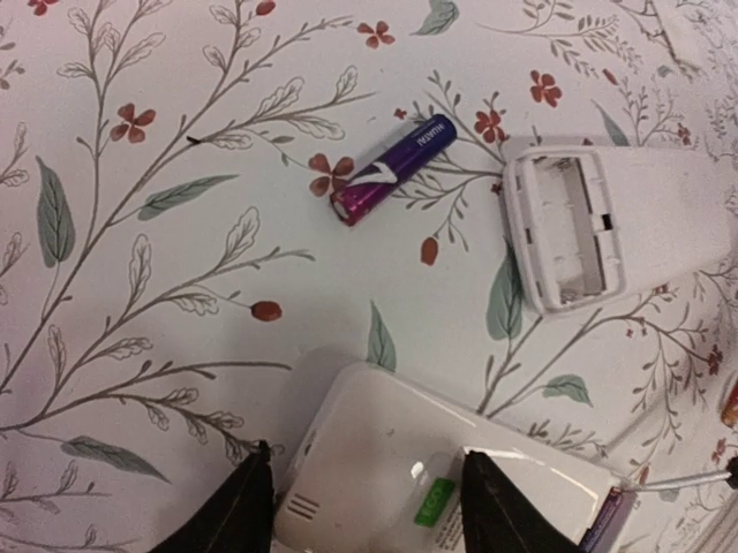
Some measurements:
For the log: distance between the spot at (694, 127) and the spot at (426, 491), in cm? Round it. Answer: 23 cm
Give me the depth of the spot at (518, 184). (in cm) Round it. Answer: 11 cm.
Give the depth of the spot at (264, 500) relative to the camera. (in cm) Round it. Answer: 8 cm.
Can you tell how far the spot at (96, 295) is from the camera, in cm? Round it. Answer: It's roughly 9 cm from the lens.
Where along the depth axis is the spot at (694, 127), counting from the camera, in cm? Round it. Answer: Roughly 16 cm from the viewpoint.
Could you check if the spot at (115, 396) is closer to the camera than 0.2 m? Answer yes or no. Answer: yes
